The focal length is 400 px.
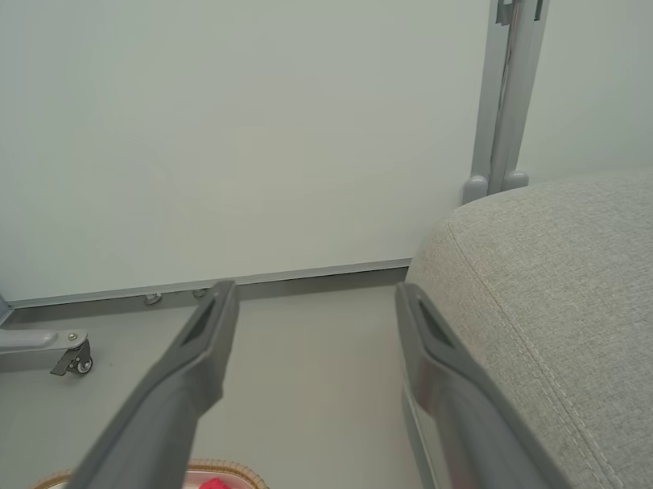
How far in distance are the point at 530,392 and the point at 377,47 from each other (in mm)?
510

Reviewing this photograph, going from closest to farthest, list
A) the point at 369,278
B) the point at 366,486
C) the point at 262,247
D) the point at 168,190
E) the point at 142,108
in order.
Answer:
the point at 366,486
the point at 142,108
the point at 168,190
the point at 262,247
the point at 369,278

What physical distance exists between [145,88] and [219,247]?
11.87 inches

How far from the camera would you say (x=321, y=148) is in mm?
661

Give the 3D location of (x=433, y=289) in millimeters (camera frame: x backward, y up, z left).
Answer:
(-388, -44, -104)

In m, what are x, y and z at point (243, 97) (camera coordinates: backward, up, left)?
(-0.608, 0.226, 0.128)

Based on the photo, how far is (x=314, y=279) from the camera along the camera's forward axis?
34.76 inches

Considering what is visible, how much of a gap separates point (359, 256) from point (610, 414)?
57.7cm

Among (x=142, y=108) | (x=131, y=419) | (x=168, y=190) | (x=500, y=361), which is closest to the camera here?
(x=131, y=419)

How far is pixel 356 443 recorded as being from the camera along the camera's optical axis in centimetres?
55.8

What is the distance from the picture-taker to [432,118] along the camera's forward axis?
64.9 centimetres

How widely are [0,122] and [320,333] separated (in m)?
0.646

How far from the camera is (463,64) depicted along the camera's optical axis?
0.610 m

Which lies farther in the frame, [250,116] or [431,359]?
[250,116]

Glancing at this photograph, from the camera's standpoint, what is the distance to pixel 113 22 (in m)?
0.536

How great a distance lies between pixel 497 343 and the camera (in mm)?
294

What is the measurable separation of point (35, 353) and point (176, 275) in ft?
1.036

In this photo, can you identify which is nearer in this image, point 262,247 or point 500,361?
point 500,361

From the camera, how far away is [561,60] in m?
0.617

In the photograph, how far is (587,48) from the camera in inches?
24.01

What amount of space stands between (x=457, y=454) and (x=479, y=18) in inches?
25.70

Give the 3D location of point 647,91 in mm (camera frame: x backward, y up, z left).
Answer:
(-648, 245, -512)

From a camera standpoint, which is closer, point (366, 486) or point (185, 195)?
point (366, 486)
